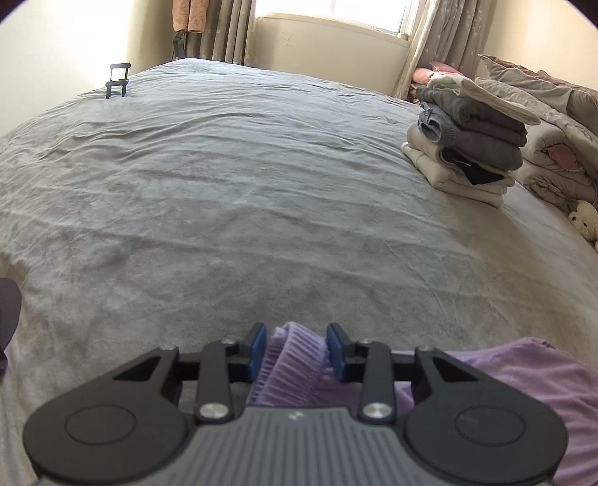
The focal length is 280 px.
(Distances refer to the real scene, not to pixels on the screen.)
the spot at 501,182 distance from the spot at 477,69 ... 232cm
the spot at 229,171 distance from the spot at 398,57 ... 236cm
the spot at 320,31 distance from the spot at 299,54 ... 28cm
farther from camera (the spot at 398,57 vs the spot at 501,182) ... the spot at 398,57
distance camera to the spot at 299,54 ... 186cm
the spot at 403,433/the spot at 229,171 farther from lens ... the spot at 229,171
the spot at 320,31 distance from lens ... 170cm
